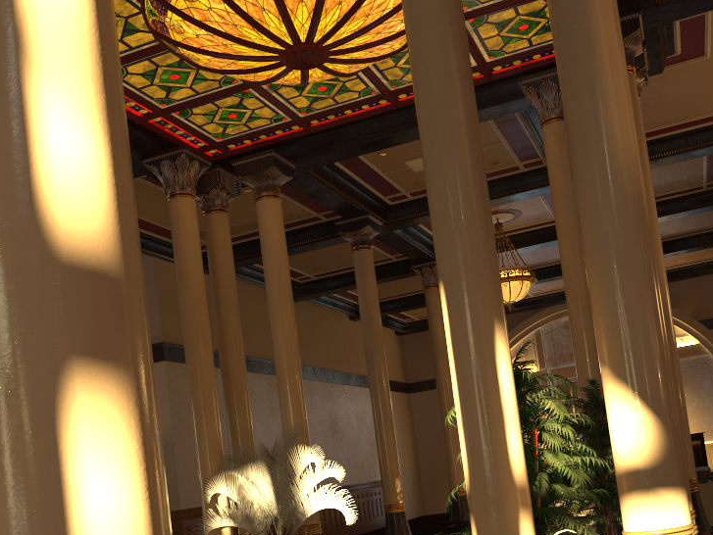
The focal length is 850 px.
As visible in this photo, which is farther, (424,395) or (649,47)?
(424,395)

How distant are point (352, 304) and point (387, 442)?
30.7ft

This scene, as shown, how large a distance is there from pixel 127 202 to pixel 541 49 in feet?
31.6

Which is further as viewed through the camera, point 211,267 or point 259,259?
point 259,259

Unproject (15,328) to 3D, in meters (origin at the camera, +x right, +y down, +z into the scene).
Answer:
(-0.57, 0.11, 1.47)

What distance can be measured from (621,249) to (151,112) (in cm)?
783

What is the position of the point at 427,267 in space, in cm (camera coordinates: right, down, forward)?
(152, 2, 1872)

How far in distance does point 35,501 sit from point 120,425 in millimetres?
184

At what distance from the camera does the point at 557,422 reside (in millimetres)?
5383

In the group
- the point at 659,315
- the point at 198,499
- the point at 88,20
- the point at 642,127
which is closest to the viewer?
the point at 88,20

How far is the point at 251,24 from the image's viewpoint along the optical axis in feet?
27.5

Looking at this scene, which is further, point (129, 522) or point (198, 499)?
point (198, 499)

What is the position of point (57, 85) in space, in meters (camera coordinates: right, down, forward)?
(-0.52, -0.31, 1.60)

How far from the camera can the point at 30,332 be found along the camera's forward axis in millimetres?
1465

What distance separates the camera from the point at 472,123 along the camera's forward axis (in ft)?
16.4

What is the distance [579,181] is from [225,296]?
7.87m

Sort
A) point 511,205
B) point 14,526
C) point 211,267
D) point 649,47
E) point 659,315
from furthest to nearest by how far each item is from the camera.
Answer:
point 511,205, point 211,267, point 649,47, point 659,315, point 14,526

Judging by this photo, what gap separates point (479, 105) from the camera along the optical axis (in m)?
11.4

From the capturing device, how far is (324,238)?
16200 mm

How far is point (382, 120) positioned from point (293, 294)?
355 inches

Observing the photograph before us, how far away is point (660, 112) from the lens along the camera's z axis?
13.1 meters

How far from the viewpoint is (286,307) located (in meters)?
11.6

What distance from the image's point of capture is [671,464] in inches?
165
